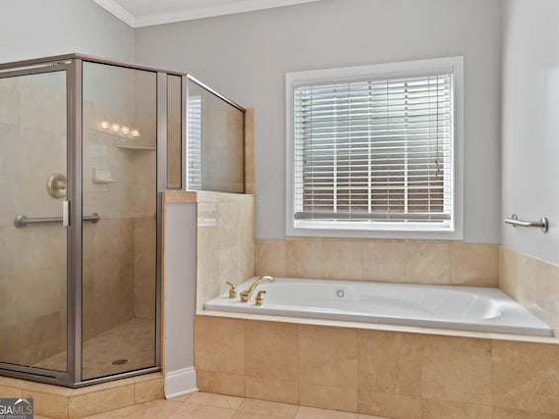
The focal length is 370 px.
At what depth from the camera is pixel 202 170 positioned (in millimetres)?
2365

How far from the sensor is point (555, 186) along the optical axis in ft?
5.62

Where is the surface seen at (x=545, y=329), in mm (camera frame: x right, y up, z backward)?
(1234, -555, -1700)

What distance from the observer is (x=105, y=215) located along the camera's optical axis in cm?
201

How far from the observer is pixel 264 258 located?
2.98 m

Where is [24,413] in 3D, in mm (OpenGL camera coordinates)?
(-1284, -1027, -1884)

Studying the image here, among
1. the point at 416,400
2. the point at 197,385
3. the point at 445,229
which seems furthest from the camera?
the point at 445,229

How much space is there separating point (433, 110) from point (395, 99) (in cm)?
28

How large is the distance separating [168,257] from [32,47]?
63.9 inches

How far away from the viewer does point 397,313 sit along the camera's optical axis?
252 centimetres

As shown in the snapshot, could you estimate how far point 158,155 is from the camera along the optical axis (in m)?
2.09

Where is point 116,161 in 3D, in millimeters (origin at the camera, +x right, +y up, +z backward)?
(-879, 260, -2013)

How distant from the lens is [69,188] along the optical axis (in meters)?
1.94

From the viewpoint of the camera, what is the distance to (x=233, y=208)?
259cm

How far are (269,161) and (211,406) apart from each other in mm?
1765

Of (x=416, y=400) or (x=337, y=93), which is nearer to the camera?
(x=416, y=400)

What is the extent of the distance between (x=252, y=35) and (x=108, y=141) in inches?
63.6

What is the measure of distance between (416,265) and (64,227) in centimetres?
224

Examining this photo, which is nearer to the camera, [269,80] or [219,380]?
[219,380]

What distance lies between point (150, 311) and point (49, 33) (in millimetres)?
1959

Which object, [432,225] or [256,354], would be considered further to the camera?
[432,225]

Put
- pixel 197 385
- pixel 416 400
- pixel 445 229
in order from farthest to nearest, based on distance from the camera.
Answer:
pixel 445 229, pixel 197 385, pixel 416 400

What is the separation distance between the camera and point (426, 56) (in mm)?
2627
